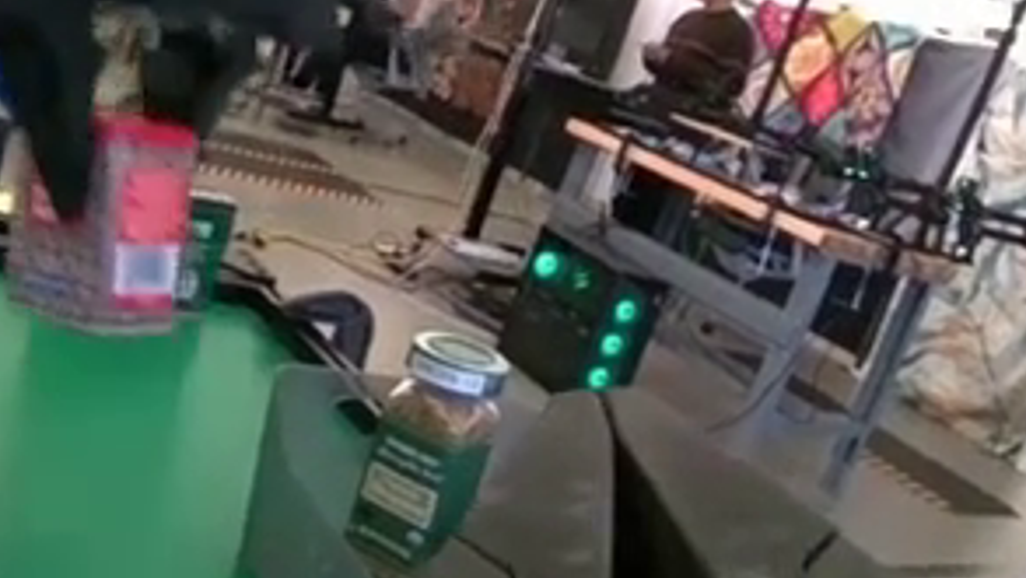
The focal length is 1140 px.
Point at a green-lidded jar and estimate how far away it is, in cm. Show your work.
Pixel: (428, 443)
Opposite edges: (398, 565), (462, 336)
Size in the image = √((462 - 398)² + (565 - 336)²) = 238 px
Real size ≈ 10.6 cm
Depth = focal length × real size / size in the image = 1140 × 10.6 / 238 = 50.8 cm
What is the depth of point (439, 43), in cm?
499.1
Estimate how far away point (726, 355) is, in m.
4.406
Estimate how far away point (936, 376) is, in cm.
478.1
